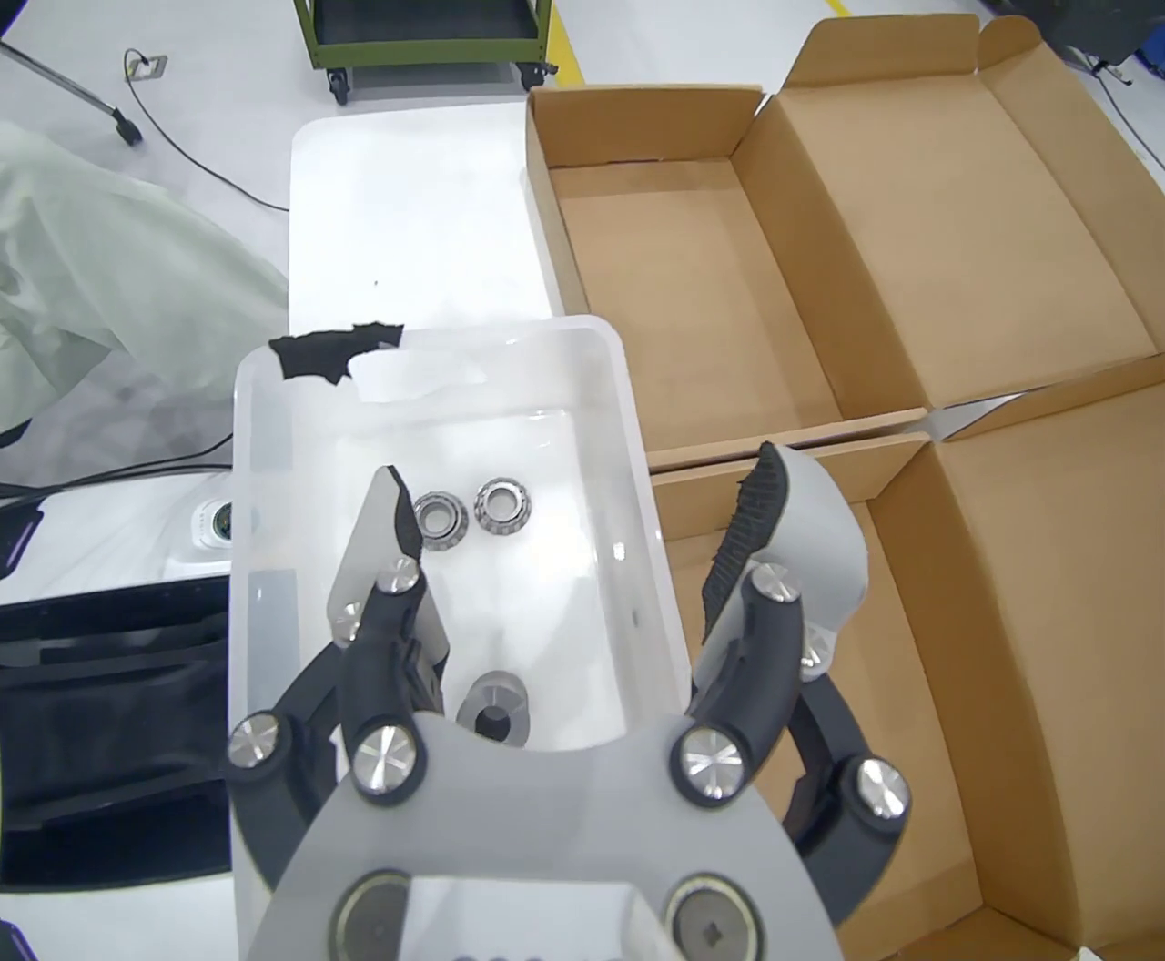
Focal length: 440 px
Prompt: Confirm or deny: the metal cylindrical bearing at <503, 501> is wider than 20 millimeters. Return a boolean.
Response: True

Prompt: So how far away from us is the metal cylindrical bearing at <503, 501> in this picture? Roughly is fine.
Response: Approx. 30 centimeters.

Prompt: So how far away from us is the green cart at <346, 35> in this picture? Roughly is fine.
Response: Approx. 112 centimeters.

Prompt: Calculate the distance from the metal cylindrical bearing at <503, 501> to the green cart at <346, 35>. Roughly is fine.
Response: Approx. 157 centimeters.

